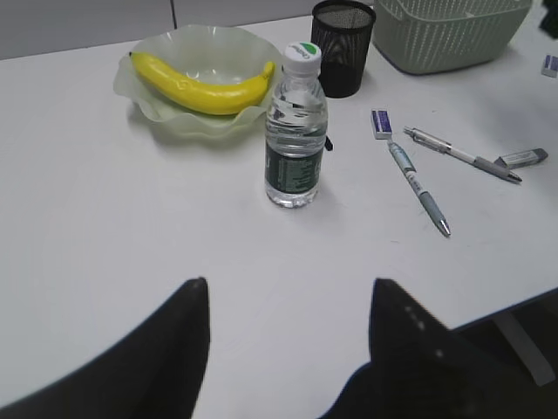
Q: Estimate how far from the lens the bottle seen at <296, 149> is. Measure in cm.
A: 38.6 cm.
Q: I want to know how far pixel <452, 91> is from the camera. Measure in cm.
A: 61.6 cm, roughly.
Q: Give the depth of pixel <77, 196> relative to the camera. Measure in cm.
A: It's about 45.4 cm away.
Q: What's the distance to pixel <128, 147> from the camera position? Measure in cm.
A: About 51.0 cm from the camera.
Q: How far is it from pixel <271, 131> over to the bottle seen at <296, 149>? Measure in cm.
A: I get 2.8 cm.
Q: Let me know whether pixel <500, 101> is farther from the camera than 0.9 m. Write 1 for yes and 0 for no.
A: 0
